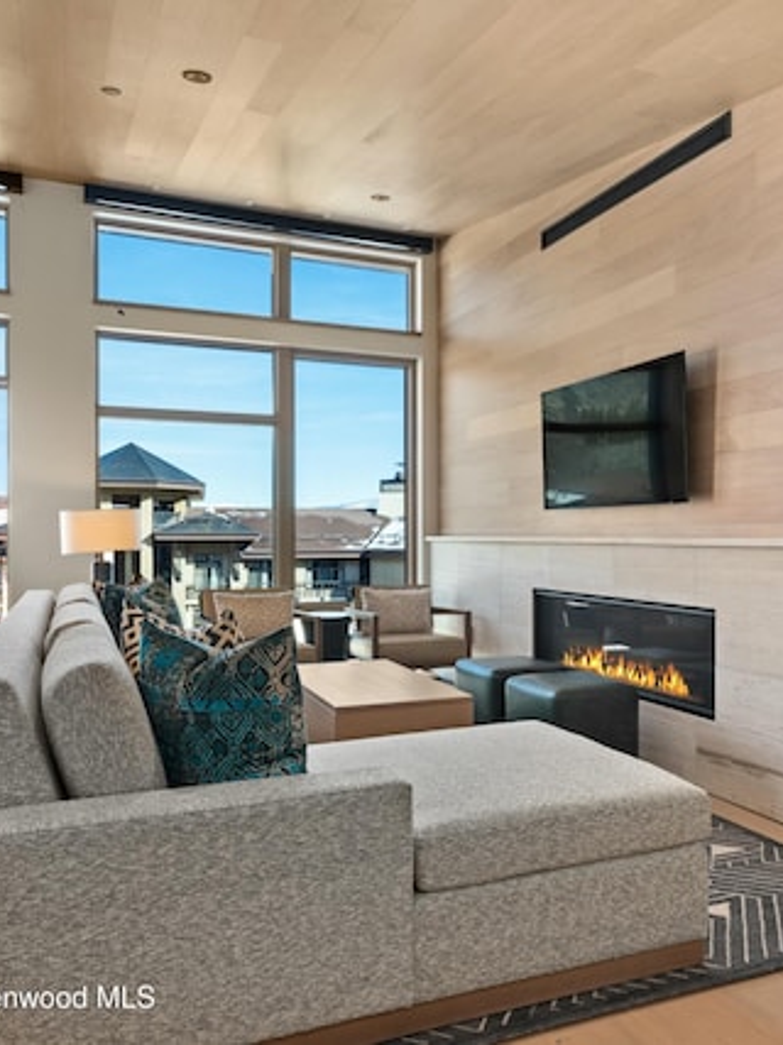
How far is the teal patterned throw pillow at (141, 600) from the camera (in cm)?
319.4
